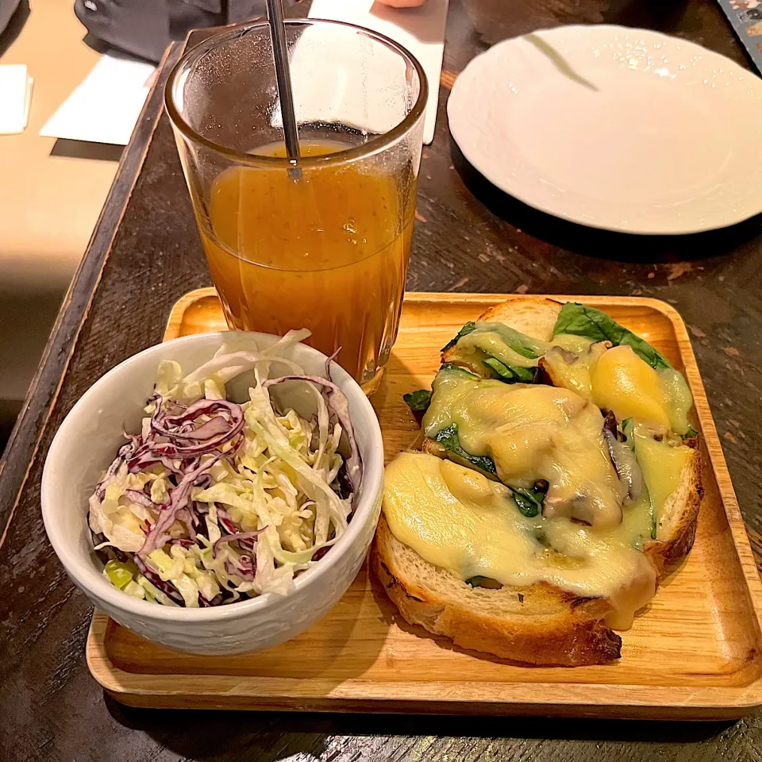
[request] Estimate the real-world distance between the sourdough toast slice seen at <539, 603> and the drinking glass seen at <308, 200>. Measure in cm.
[reply] It's about 15.5 cm.
[request] what is distance of the drinking glass to the camera
Measure in cm.
[reply] Depth: 36.6 cm.
[request] How far does the camera sit from the bowl of coleslaw seen at <217, 490>? Measure in cm.
[reply] I'd estimate 32.6 cm.
[request] camera to the shredded cabbage distance pls
Measure in cm.
[reply] It's roughly 32.7 cm from the lens.
[request] is the toast with cheese topping seen at <540, 488> further away than 66 cm from cam
[reply] No
[request] What's the distance from my viewpoint to the sourdough toast slice seen at <539, 603>? Measure in cm.
[reply] Roughly 34.8 cm from the viewpoint.
[request] Please determine whether pixel <327, 56> is closer to the camera than the white ceramic bowl seen at <101, 447>.
[reply] No
[request] Check: pixel <340, 332> nearer than 84 cm to camera?
[reply] Yes
